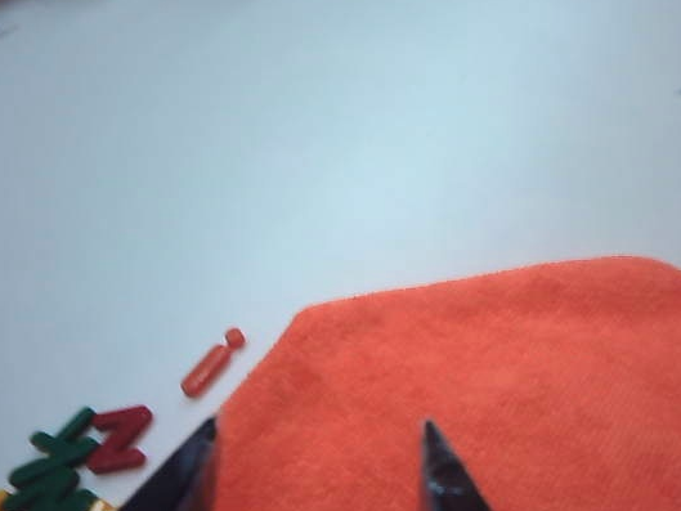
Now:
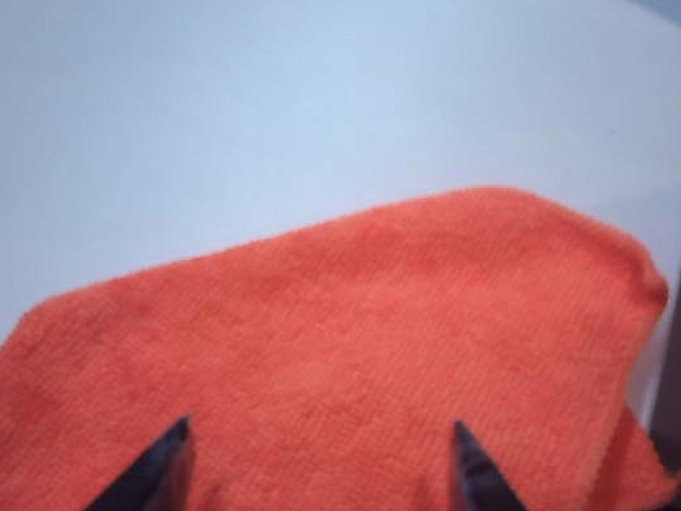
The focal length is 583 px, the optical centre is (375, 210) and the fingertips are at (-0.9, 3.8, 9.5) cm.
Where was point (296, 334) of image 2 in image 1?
[486, 349]
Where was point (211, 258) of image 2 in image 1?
[421, 289]
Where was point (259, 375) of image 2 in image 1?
[462, 373]
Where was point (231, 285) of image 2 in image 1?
[436, 309]
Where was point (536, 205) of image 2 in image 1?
[671, 273]
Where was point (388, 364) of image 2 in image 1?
[559, 377]
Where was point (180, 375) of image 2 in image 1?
[405, 367]
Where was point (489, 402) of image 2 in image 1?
[639, 411]
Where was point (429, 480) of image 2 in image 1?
[597, 456]
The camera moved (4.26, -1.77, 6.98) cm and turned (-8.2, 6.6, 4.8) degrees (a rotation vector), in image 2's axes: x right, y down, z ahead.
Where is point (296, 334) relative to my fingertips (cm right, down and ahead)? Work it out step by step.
In image 1: (486, 349)
Lens distortion: small
Corrected for the turn = (486, 349) rotated by (8.2, -6.6, -4.8) degrees = (423, 255)
Shift in x = 423 - 296 = 127 px
Pixels from centre = 423 - 375 = 48 px
Depth = (focal length * move right - pixels from centre * move ahead) / shift = (583 * 4.26 - 48 * 6.98) / 127 = (2483.58 - 335.04) / 127 = 2148.54 / 127 = 16.9 cm
Right of the camera = (x - centre x) * depth / focal length = (296 - 375) * 16.9 / 583 = -2.3 cm
Down from the camera = (y - centre y) * depth / focal length = (334 - 210) * 16.9 / 583 = 3.6 cm
From the fingertips = (right, down, depth) - fingertips = (-2.3, 3.6, 16.9) - (-0.9, 3.8, 9.5) = (-1.4, -0.2, 7.4) cm
If I closed now, would that point be between the fingertips? no
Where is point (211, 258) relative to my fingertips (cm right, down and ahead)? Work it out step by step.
In image 1: (421, 289)
Lens distortion: small
Corrected for the turn = (421, 289) rotated by (8.2, -6.6, -4.8) degrees = (356, 204)
Shift in x = 356 - 211 = 145 px
Pixels from centre = 356 - 375 = -19 px
Depth = (focal length * move right - pixels from centre * move ahead) / shift = (583 * 4.26 - (-19) * 6.98) / 145 = (2483.58 - (-132.62)) / 145 = 2616.2 / 145 = 18.0 cm
Right of the camera = (x - centre x) * depth / focal length = (211 - 375) * 18.0 / 583 = -5.1 cm
Down from the camera = (y - centre y) * depth / focal length = (258 - 210) * 18.0 / 583 = 1.5 cm
From the fingertips = (right, down, depth) - fingertips = (-5.1, 1.5, 18.0) - (-0.9, 3.8, 9.5) = (-4.2, -2.3, 8.5) cm
If I closed now, would that point be between the fingertips? no
